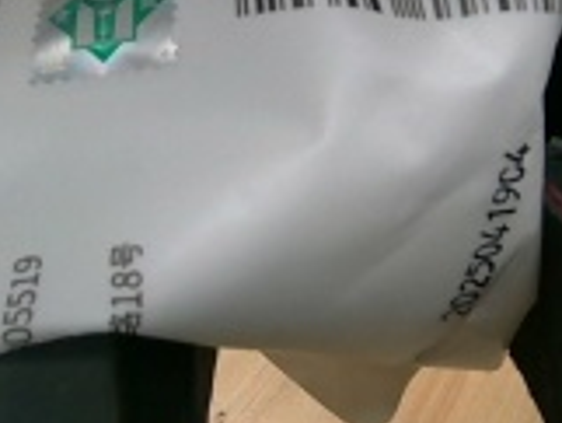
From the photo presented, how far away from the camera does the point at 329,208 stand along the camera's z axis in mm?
66

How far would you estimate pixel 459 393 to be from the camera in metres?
0.259

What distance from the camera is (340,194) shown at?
0.217 ft

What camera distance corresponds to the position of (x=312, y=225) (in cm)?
6.6

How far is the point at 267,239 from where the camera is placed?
0.216 ft
